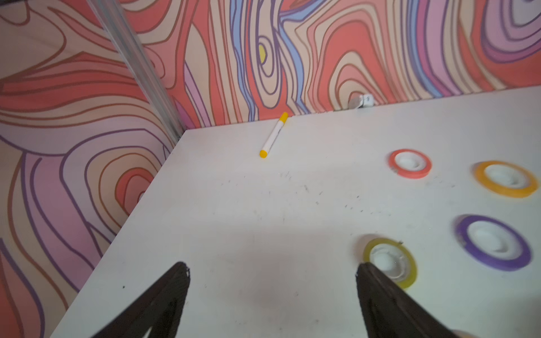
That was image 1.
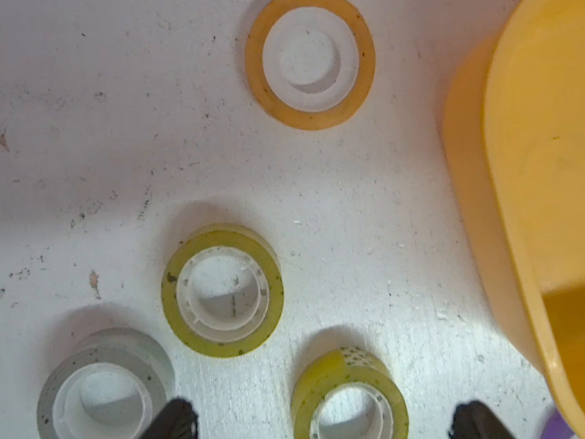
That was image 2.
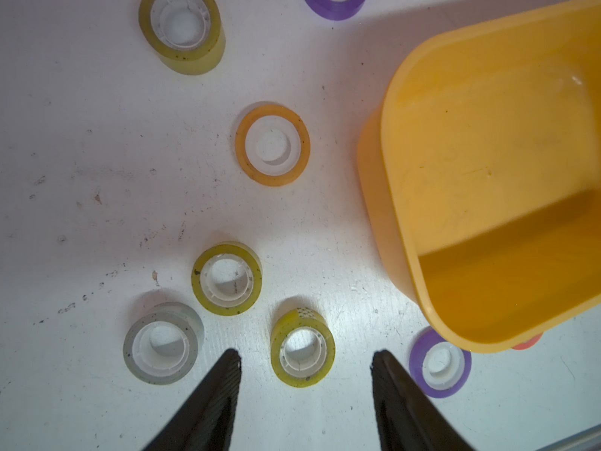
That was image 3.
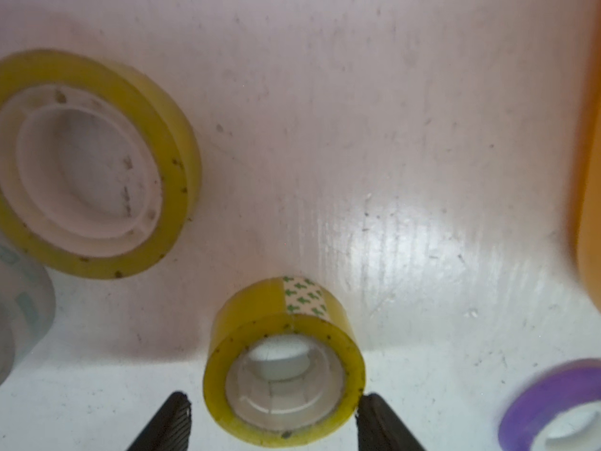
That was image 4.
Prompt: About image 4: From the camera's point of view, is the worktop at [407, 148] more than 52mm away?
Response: Yes.

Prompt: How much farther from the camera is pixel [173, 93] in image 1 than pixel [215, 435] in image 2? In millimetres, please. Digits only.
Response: 268

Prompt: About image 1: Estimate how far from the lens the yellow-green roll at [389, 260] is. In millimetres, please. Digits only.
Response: 208

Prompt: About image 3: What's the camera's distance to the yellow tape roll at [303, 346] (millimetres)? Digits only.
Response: 202

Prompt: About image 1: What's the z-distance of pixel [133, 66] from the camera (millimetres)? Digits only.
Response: 409

